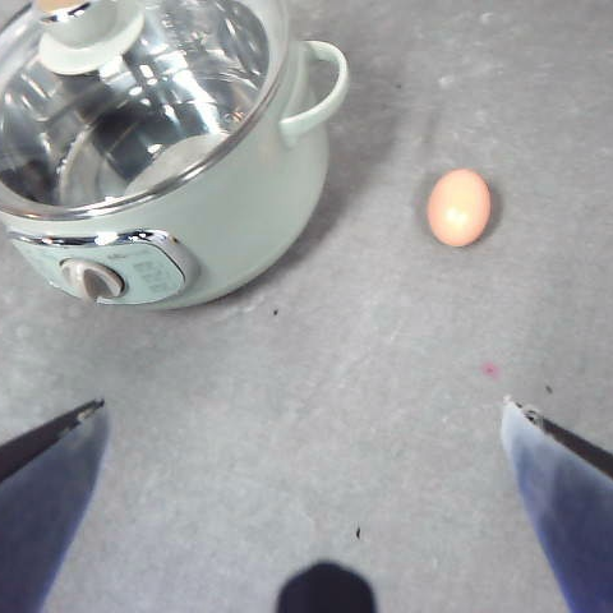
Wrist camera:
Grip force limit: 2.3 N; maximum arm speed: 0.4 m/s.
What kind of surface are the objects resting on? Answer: A plain grey surface
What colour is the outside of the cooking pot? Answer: Pale mint green
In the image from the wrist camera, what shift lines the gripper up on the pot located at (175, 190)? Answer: left by 8 centimetres and up by 1 centimetre
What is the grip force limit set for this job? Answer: 2.3 N
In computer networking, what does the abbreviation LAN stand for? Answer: Local area network
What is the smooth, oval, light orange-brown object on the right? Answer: An egg
